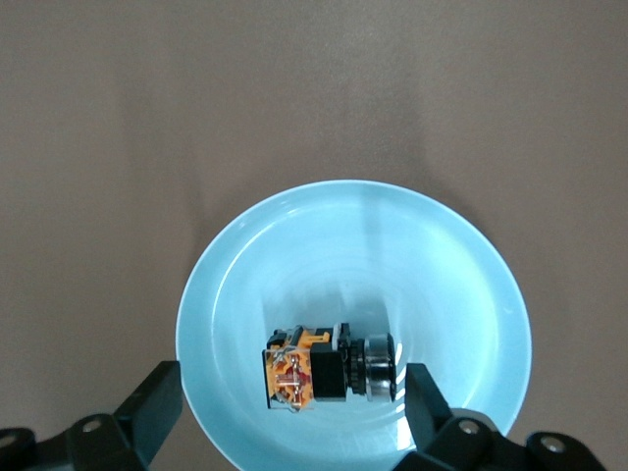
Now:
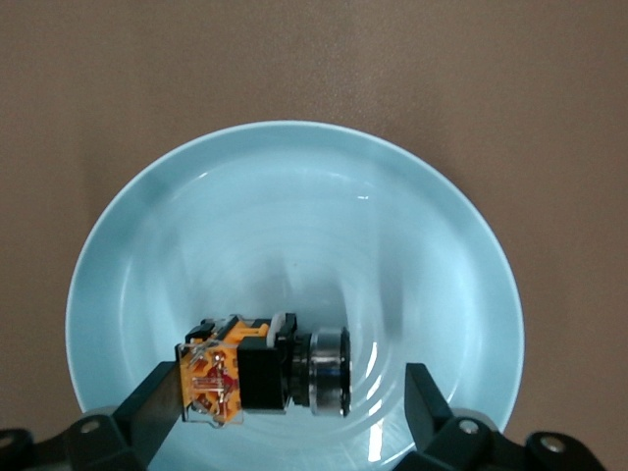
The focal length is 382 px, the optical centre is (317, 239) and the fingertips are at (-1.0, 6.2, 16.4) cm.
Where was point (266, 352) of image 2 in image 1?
[332, 354]
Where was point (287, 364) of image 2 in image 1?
[347, 363]
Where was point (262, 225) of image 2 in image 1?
[320, 255]
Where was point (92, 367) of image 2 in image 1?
[194, 372]
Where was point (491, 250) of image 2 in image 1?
[501, 271]
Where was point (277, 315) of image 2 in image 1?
[336, 325]
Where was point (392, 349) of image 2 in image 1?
[426, 350]
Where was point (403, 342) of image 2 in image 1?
[435, 344]
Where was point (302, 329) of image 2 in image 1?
[355, 335]
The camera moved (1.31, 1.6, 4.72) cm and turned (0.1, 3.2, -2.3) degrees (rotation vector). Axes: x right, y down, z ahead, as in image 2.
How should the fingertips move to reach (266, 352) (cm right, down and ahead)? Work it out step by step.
Match in image 1: (332, 354)
Lens distortion: small
With the camera's turn undone = (332, 354) rotated by (-0.1, -3.2, 2.3) degrees = (306, 355)
Parallax in x = 306 - 266 = 40 px
Pixels from centre = 306 - 317 = -11 px
Depth = (focal length * move right - pixels from centre * move ahead) / parallax = (382 * 1.31 - (-11) * 4.72) / 40 = (500.42 - (-51.92)) / 40 = 552.34 / 40 = 13.8 cm
Right of the camera = (x - centre x) * depth / focal length = (266 - 317) * 13.8 / 382 = -1.8 cm
Down from the camera = (y - centre y) * depth / focal length = (352 - 239) * 13.8 / 382 = 4.1 cm
Offset = (right, down, depth) - fingertips = (-1.8, 4.1, 13.8) - (-1.0, 6.2, 16.4) = (-0.8, -2.1, -2.6) cm
Is that point where the fingertips would close? no
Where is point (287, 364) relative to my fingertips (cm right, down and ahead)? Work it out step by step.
Match in image 1: (347, 363)
Lens distortion: small
With the camera's turn undone = (347, 363) rotated by (-0.1, -3.2, 2.3) degrees = (321, 364)
Parallax in x = 321 - 287 = 34 px
Pixels from centre = 321 - 317 = 4 px
Depth = (focal length * move right - pixels from centre * move ahead) / parallax = (382 * 1.31 - 4 * 4.72) / 34 = (500.42 - 18.88) / 34 = 481.54 / 34 = 14.2 cm
Right of the camera = (x - centre x) * depth / focal length = (287 - 317) * 14.2 / 382 = -1.1 cm
Down from the camera = (y - centre y) * depth / focal length = (364 - 239) * 14.2 / 382 = 4.6 cm
Offset = (right, down, depth) - fingertips = (-1.1, 4.6, 14.2) - (-1.0, 6.2, 16.4) = (-0.1, -1.6, -2.2) cm
Is that point where the fingertips would close? maybe
